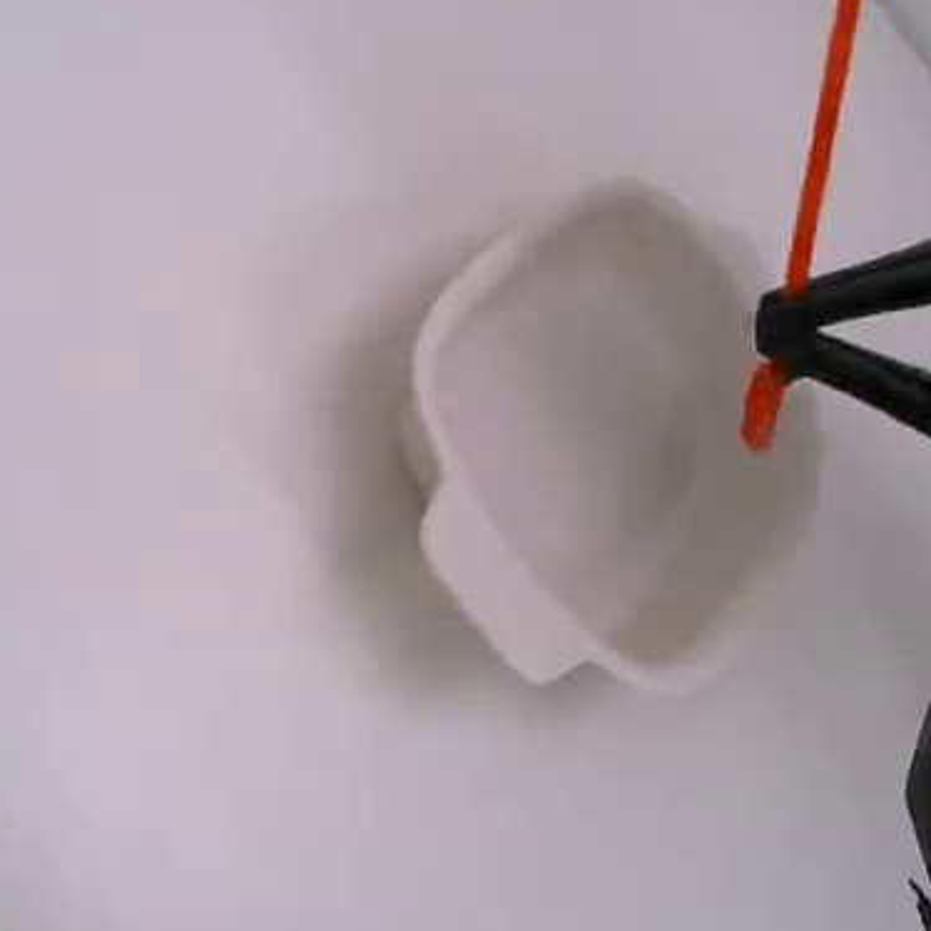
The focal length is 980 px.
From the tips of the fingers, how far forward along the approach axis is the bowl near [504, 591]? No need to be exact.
approx. 14 centimeters
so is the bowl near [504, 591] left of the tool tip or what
no
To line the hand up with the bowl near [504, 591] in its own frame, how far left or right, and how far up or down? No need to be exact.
right by 2 centimeters, down by 9 centimeters
